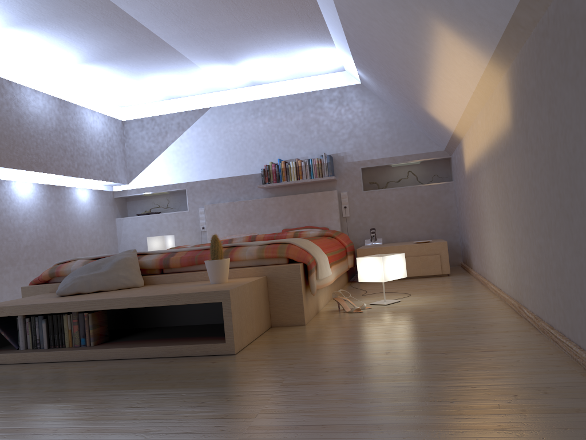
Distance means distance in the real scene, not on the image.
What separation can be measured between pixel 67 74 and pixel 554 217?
4.89 meters

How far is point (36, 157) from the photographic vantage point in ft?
16.3

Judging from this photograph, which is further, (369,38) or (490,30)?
(369,38)

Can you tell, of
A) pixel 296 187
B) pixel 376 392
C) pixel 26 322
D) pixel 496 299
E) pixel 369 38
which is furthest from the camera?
pixel 296 187

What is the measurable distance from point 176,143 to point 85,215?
55.3 inches

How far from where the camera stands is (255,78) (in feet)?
19.5

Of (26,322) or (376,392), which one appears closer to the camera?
(376,392)

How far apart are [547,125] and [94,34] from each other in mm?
3777

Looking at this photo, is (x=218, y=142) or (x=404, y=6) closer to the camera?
(x=404, y=6)

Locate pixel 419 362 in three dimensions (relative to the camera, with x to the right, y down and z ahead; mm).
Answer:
(486, 549, 1953)

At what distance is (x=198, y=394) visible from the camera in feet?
5.98

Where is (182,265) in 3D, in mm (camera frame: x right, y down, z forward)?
(-705, 290, 3231)

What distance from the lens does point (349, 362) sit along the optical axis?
2.05 m

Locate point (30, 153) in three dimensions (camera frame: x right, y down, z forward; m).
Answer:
(-2.53, -0.64, 4.89)

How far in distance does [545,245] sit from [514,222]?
59cm

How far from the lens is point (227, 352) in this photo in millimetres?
2395

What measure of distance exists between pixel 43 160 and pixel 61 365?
3166 mm

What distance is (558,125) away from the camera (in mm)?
1783

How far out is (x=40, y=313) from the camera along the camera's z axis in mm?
2621

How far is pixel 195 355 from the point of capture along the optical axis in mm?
2431

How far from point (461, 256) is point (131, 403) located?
4592mm

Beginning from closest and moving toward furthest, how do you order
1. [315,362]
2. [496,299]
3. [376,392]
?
1. [376,392]
2. [315,362]
3. [496,299]

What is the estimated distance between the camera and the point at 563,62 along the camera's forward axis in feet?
5.44
